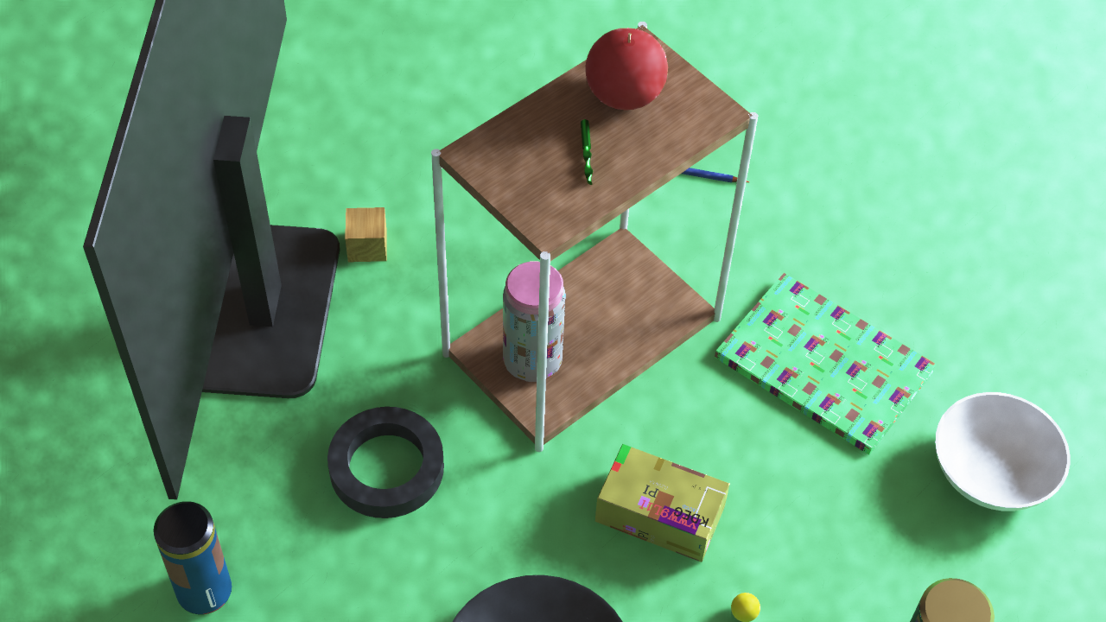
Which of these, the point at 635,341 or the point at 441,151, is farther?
the point at 635,341

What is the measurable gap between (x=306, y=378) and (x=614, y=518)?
35.8cm

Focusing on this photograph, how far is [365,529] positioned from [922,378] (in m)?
0.598

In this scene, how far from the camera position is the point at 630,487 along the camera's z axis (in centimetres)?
162.6

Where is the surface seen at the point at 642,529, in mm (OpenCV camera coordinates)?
(87, 213, 1630)

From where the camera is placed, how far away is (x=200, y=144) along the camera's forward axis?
4.942 feet

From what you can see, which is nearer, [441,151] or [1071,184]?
[441,151]

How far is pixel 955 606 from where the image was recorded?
1480 millimetres

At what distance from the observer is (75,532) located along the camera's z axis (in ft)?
5.373

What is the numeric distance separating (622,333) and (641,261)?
9.9cm

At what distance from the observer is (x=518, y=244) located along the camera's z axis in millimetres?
1855

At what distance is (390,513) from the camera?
1.648m

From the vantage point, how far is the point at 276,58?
5.985 ft

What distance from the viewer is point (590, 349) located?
1.760m

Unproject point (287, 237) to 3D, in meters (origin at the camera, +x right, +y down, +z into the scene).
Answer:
(-0.293, -0.081, 1.841)

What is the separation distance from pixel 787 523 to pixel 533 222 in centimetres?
43.3

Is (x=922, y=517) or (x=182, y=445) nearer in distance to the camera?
(x=182, y=445)
